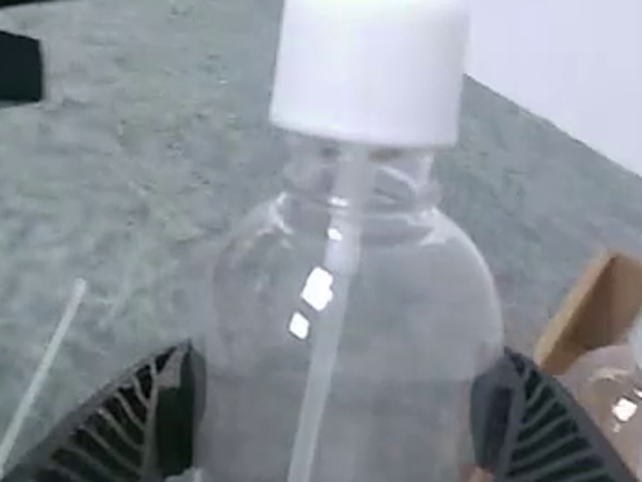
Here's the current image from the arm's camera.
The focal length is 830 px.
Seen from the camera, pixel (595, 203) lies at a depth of 16.6 in.
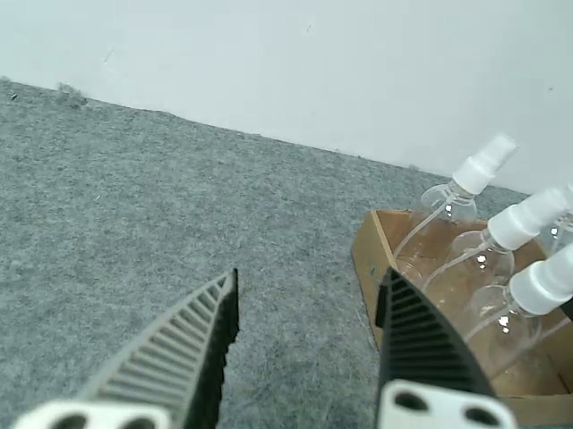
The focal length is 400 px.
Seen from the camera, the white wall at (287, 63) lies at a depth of 17.4 in.
